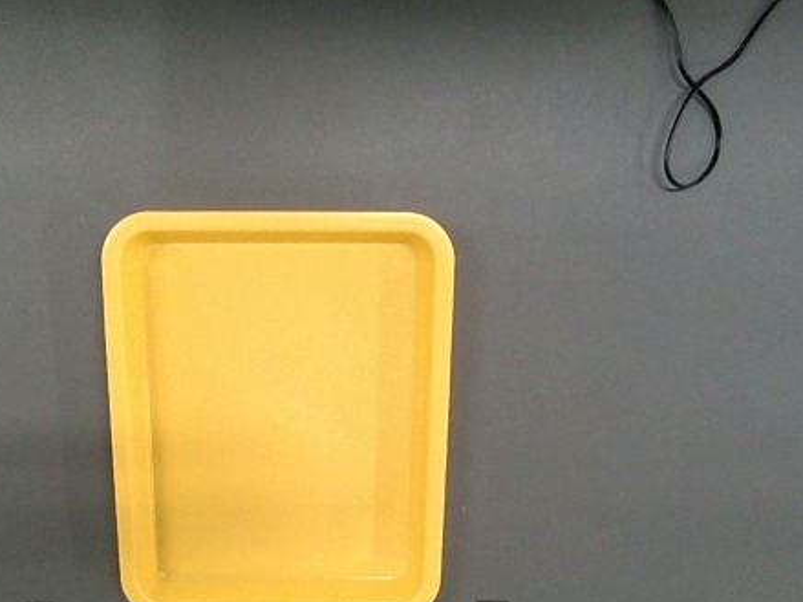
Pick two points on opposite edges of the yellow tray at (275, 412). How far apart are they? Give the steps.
Actual span ≈ 26.5 cm
Opposite edges: (110, 416), (449, 416)
Span in the image = 449 - 110 = 339 px
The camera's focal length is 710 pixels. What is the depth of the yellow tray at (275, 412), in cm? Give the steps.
Depth = focal length * actual span / span in the image = 710 * 26.5 / 339 = 55.5 cm
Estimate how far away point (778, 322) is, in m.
0.561
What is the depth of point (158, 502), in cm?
60.0
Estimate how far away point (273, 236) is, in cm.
54.6
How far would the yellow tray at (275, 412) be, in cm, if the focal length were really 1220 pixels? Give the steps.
Depth = focal length * actual span / span in the image = 1220 * 26.5 / 339 = 95.4 cm
